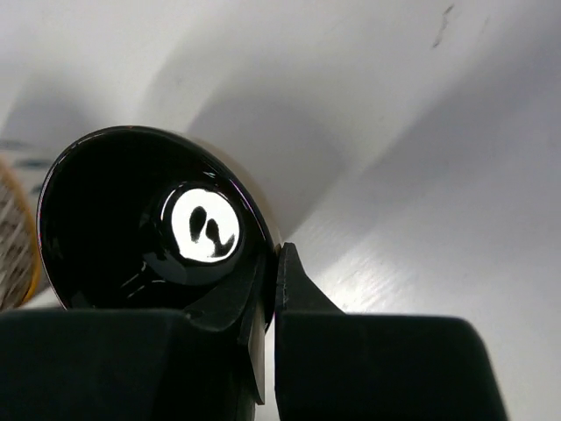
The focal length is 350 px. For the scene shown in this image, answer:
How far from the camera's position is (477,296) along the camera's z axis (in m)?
0.177

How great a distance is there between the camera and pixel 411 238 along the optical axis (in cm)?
17.9

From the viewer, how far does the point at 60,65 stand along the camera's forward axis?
0.693ft

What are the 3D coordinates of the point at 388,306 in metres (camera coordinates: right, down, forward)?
(0.057, 0.054, 0.191)

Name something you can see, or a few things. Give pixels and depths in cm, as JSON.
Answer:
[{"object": "black bowl", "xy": [114, 228], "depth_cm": 17.2}]

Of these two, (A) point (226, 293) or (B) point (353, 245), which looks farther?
(B) point (353, 245)

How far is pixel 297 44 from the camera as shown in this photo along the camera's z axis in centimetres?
17.2

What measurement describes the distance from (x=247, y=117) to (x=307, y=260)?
8.6 cm

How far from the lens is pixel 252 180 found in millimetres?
182

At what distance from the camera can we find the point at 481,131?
15.9cm

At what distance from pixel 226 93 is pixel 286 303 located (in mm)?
139

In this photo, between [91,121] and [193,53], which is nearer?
[193,53]

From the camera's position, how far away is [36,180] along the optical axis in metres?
0.191

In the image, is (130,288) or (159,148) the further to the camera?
(130,288)

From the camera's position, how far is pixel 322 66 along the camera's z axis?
0.171 m

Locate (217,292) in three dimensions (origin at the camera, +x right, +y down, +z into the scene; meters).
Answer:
(-0.018, 0.022, 0.091)

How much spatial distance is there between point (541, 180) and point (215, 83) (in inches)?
6.66

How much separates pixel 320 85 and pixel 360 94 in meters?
0.021
